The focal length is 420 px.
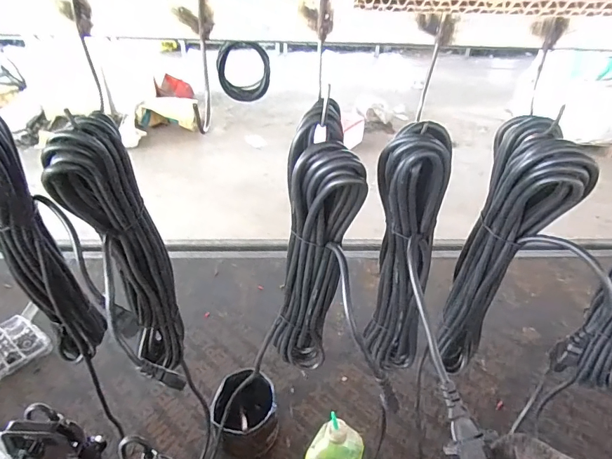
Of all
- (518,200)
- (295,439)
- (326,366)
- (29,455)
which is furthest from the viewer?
(326,366)

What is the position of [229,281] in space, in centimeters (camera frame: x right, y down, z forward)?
(-22.1, 14.9, 121.0)

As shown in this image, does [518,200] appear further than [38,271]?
No

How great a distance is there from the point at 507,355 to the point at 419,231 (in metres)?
0.74

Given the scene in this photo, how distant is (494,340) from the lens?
103.5 centimetres

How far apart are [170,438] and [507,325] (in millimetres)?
853

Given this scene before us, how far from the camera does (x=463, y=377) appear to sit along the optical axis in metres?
0.95

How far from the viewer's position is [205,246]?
132.7 cm

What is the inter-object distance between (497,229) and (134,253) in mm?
373

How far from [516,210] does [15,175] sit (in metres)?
0.46

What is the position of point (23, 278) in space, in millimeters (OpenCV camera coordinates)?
(-312, 54, 464)

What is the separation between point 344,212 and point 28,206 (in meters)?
0.31

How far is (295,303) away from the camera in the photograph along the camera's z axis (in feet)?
1.64

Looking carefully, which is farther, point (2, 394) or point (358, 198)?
point (2, 394)

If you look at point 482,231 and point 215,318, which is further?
point 215,318

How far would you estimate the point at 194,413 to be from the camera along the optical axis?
2.847 ft

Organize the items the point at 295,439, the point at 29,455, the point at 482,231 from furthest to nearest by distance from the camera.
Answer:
the point at 295,439 → the point at 29,455 → the point at 482,231

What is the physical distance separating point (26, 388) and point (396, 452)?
30.74 inches

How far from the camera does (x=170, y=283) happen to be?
50.5 centimetres

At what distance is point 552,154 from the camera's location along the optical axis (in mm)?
347

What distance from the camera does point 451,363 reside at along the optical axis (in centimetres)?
57.3

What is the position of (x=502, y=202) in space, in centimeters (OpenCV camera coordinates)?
(18.3, -2.5, 39.1)

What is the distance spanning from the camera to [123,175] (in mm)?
387
